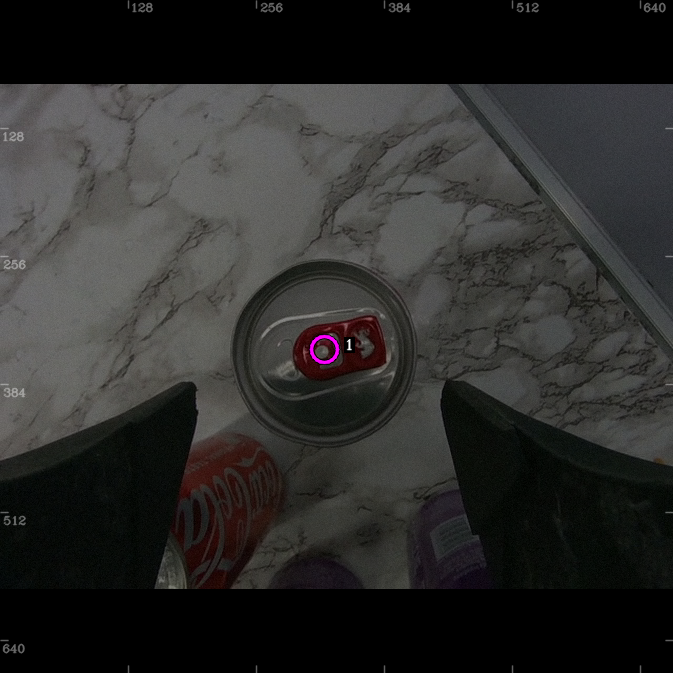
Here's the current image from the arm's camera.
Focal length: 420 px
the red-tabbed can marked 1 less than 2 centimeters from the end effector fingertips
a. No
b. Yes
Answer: a
